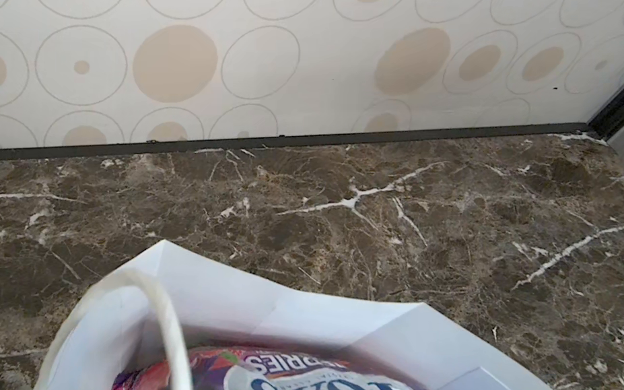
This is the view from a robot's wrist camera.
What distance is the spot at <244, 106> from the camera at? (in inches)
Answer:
24.1
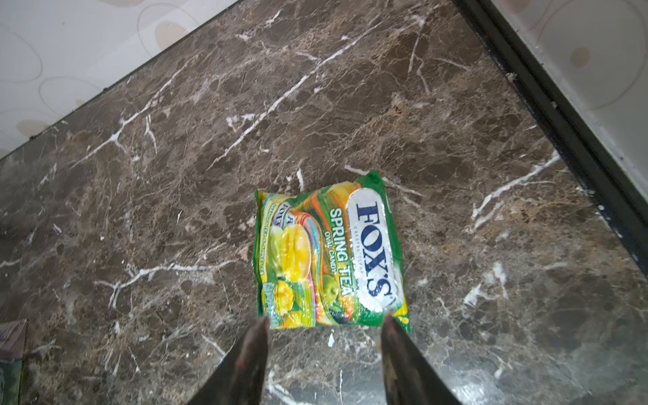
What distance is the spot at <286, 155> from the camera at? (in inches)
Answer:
10.8
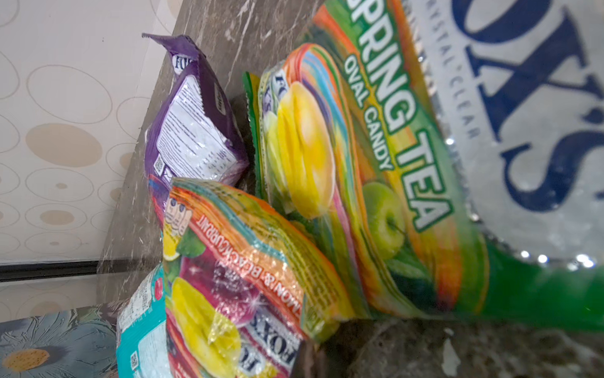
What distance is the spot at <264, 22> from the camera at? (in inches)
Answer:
8.1
